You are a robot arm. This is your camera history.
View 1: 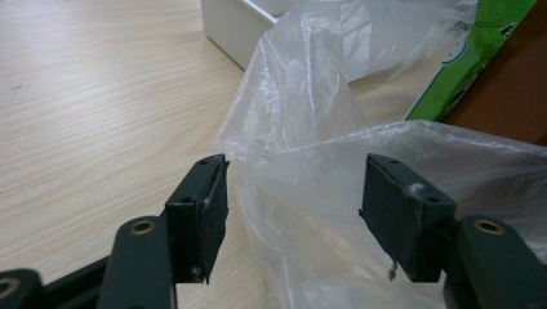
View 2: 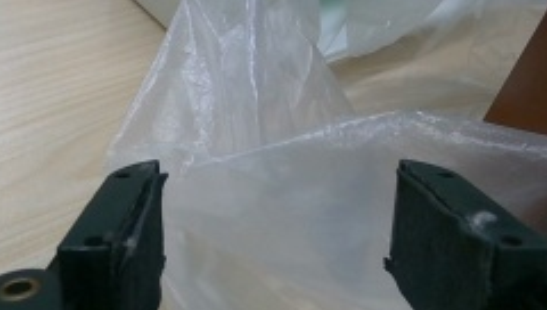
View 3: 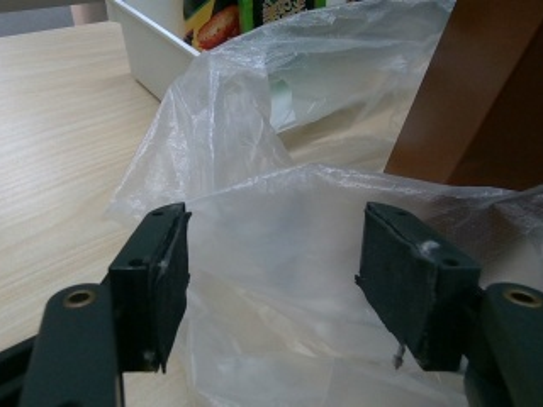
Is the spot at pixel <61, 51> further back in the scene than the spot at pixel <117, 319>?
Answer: yep
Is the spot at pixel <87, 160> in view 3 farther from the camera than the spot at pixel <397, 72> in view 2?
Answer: nope
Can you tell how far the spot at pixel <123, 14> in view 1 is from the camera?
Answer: around 374mm
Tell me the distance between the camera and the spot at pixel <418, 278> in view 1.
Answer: around 72mm
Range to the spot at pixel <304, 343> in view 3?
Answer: around 196mm
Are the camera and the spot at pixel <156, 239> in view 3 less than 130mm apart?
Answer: yep
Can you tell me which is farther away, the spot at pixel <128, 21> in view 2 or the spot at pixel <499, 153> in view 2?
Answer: the spot at pixel <128, 21> in view 2
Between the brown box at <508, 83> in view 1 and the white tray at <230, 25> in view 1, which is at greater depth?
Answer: the white tray
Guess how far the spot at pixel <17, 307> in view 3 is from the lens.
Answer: around 190mm
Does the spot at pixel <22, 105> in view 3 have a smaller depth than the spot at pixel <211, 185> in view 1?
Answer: nope
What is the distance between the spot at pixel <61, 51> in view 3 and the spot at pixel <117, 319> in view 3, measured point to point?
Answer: around 451mm
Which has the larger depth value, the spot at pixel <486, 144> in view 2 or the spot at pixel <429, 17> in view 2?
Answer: the spot at pixel <429, 17> in view 2
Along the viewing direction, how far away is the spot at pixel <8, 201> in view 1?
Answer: around 179mm
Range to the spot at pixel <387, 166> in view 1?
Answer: around 86mm
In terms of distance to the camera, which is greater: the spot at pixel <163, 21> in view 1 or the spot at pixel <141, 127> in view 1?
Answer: the spot at pixel <163, 21> in view 1
